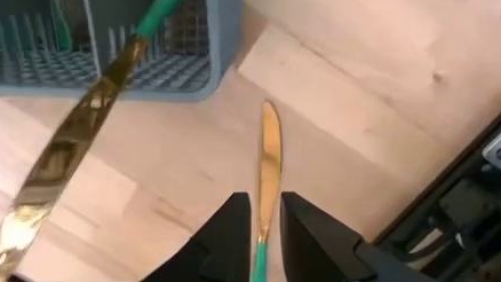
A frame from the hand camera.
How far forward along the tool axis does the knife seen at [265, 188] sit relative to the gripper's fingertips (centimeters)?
20.9 cm
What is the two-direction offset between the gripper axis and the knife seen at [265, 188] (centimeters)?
1.9 cm right / 9.9 cm down
